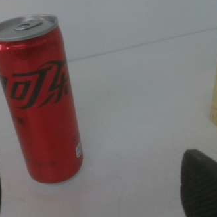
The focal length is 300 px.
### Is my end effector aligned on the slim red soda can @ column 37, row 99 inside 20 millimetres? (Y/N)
N

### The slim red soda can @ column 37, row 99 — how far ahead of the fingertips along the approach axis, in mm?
Estimated 105 millimetres.

